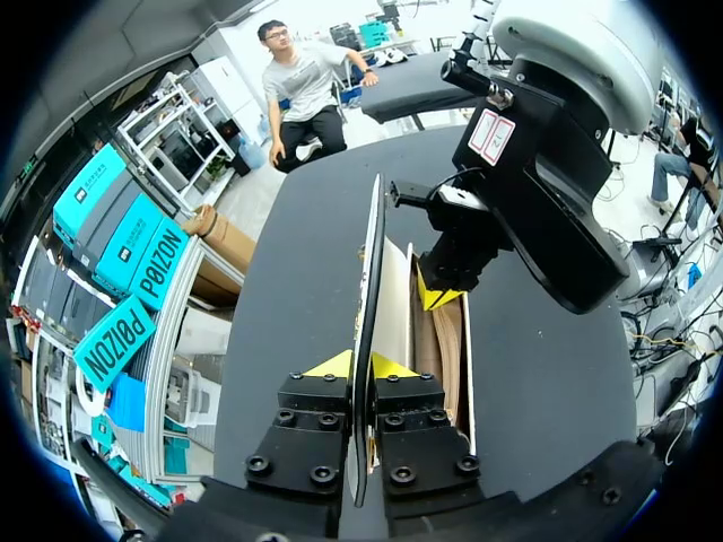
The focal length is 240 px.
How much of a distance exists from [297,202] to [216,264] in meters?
0.619

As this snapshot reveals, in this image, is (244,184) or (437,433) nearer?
(437,433)

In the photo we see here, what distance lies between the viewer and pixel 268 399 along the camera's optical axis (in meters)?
0.326

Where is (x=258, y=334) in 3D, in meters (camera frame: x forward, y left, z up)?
(0.403, 0.190, -0.122)

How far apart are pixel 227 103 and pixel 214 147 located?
2.751 ft

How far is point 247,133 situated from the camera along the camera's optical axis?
10.420ft

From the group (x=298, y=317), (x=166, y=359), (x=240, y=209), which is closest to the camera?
(x=298, y=317)

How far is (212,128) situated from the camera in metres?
2.468

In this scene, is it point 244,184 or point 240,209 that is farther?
point 244,184

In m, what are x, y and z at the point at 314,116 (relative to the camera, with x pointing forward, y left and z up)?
(1.285, 0.295, 0.968)

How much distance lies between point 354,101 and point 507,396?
13.276 feet

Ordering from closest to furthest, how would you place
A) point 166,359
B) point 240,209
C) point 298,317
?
point 298,317, point 166,359, point 240,209

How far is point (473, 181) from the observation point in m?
0.102

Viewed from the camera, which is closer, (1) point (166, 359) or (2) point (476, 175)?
(2) point (476, 175)

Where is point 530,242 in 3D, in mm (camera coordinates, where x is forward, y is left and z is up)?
(71, -62, 10)

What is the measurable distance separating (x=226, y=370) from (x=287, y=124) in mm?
1474

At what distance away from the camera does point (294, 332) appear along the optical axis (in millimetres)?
378

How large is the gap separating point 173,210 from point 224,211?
2.928 ft

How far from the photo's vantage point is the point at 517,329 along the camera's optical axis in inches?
10.03

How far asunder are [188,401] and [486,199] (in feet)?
4.297

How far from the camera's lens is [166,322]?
2.031 feet

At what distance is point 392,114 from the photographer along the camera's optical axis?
86.4 cm

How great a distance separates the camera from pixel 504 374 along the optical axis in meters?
0.234
